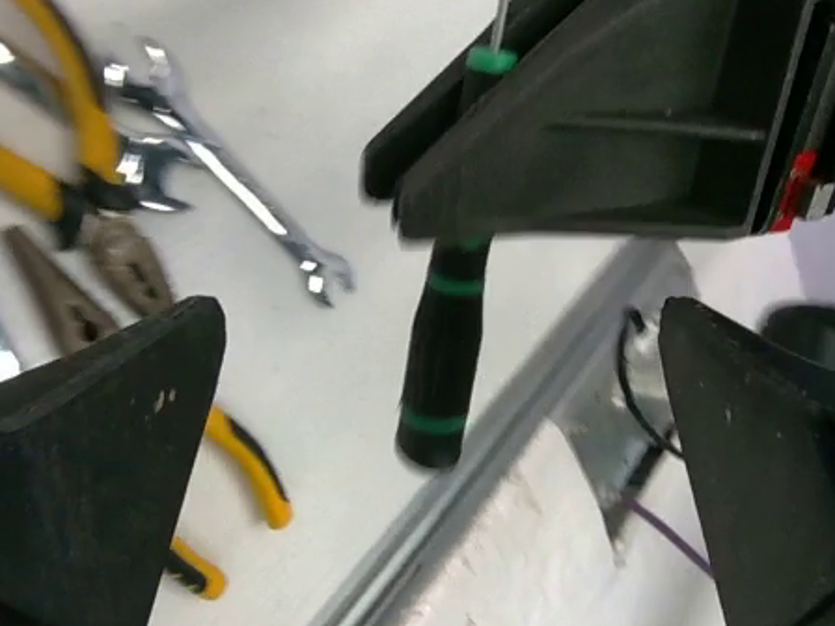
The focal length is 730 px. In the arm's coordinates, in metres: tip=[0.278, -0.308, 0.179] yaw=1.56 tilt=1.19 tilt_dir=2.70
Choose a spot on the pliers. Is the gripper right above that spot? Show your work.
Pliers: at (79, 323)
Going straight down, the gripper lands at: (103, 315)
Error right in the picture ~ -0.011 m
Error up in the picture ~ -0.003 m
Picture right, in the arm's axes = (cos(yaw), sin(yaw)) = (cos(1.56), sin(1.56)) = (0.011, 1.000)
Picture up, in the arm's axes = (-sin(yaw), cos(yaw)) = (-1.000, 0.011)
Move = error right * picture right + error up * picture up = -0.011 * (0.011, 1.000) + (-0.003) * (-1.000, 0.011) = (0.003, -0.011) m
Target = tip + move = (0.278, -0.308) + (0.003, -0.011) = (0.281, -0.319) m
Length of the move = sqrt(0.003**2 + (-0.011)**2) = 0.011 m
Lined up (within 0.02 m)? 0.011 < 0.02, so yes
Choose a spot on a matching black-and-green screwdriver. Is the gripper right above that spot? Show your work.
Matching black-and-green screwdriver: at (448, 325)
Going straight down, the gripper lands at: (103, 315)
Error right in the picture ~ 0.011 m
Error up in the picture ~ -0.003 m
Picture right, in the arm's axes = (cos(yaw), sin(yaw)) = (cos(1.56), sin(1.56)) = (0.011, 1.000)
Picture up, in the arm's axes = (-sin(yaw), cos(yaw)) = (-1.000, 0.011)
Move = error right * picture right + error up * picture up = 0.011 * (0.011, 1.000) + (-0.003) * (-1.000, 0.011) = (0.003, 0.011) m
Target = tip + move = (0.278, -0.308) + (0.003, 0.011) = (0.281, -0.297) m
Length of the move = sqrt(0.003**2 + 0.011**2) = 0.011 m
Lined up (within 0.02 m)? 0.011 < 0.02, so yes
